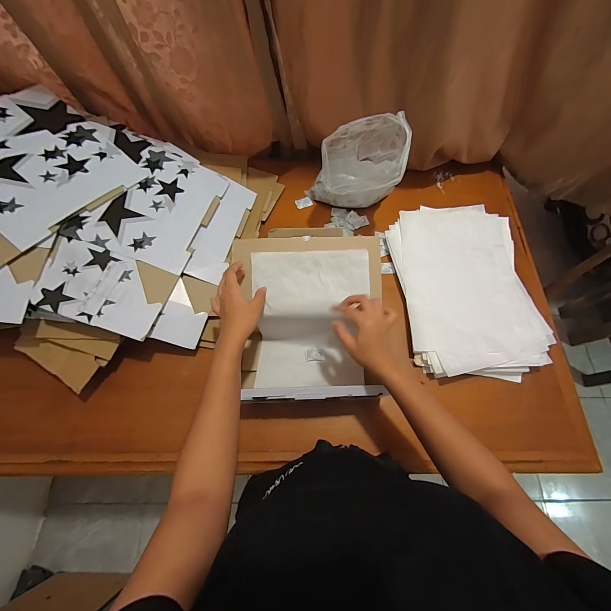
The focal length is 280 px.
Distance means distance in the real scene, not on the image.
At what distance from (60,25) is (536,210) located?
6.783 feet

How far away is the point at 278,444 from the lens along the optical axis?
528 millimetres

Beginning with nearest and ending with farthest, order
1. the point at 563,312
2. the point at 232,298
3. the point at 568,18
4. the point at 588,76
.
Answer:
the point at 232,298 → the point at 568,18 → the point at 588,76 → the point at 563,312

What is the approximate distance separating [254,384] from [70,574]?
4.006 feet

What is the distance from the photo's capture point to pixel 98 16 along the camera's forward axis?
534mm

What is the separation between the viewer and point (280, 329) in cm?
61.4

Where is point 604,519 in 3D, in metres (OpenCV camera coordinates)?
(1.214, 0.874, 1.090)

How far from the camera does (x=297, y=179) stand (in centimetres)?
78.9

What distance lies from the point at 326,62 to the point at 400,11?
0.488 feet

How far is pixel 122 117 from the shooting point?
75.4cm

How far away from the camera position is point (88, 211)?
587 mm

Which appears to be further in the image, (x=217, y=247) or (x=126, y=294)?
(x=217, y=247)

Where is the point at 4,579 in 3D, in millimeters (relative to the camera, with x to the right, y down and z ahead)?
(-1104, 1012, 1035)

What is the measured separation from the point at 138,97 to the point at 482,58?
0.742m

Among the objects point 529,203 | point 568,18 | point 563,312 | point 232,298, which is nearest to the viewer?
point 232,298

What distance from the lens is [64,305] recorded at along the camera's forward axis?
20.26 inches

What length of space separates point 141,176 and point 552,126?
0.935 metres

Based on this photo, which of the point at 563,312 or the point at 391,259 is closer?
the point at 391,259

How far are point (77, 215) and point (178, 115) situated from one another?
0.334 m

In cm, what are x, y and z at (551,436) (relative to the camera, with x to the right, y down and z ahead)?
(47.1, 25.3, 52.1)

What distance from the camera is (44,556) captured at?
1144mm

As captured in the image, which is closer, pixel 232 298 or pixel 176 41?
pixel 232 298

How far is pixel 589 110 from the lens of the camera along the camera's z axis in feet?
2.002
